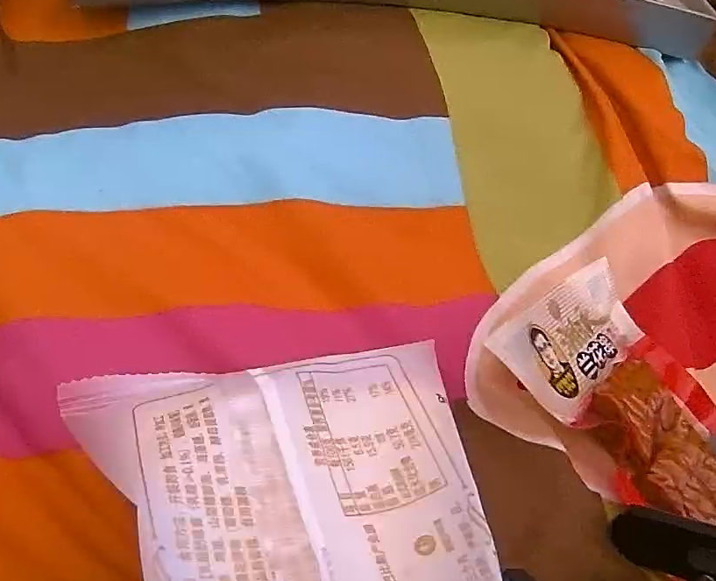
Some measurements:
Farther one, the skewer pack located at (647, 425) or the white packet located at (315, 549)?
The skewer pack
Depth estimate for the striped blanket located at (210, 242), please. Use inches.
Approx. 8.4 inches
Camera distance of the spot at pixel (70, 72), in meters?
Approx. 0.252 meters
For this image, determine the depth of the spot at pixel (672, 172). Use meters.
Approx. 0.299 meters
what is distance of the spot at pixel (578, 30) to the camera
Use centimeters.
Approx. 33.0 centimeters
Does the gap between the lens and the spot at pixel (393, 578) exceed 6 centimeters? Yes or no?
Yes
